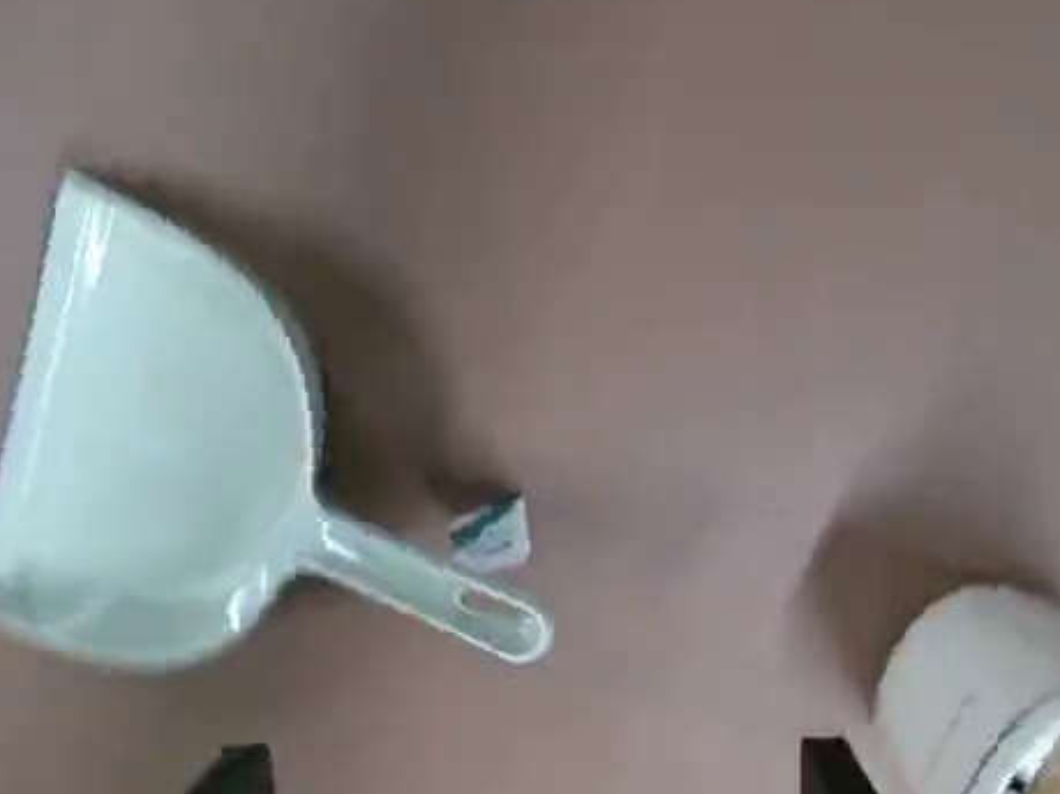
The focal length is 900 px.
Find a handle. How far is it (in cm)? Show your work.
Pixel: (356, 557)
Opposite edges: (320, 540), (549, 643)
Size in pixels = sqrt((549 - 320)^2 + (643 - 540)^2) = 251 px
True size: about 12.5 cm
Distance = focal length * true size / size in pixels = 900 * 12.5 / 251 = 44.8 cm
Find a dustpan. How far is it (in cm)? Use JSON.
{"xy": [153, 515], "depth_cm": 47.2}
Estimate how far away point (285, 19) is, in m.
0.415
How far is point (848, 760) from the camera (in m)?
0.126
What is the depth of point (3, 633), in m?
0.492
